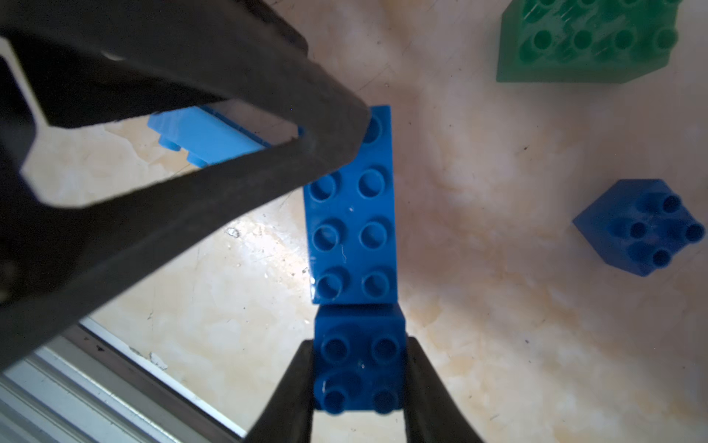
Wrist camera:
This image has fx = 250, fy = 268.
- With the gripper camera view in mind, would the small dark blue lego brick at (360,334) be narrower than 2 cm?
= No
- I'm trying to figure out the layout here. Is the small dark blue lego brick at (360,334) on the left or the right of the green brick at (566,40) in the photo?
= left
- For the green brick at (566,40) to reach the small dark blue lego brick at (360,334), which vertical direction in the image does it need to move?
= down
